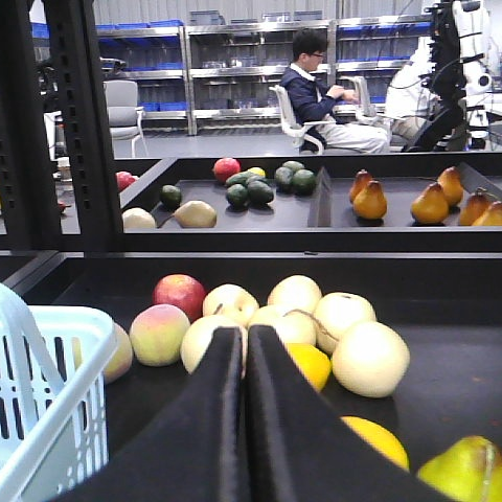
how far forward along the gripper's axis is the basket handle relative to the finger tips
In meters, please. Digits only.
0.166
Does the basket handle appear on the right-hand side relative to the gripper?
No.
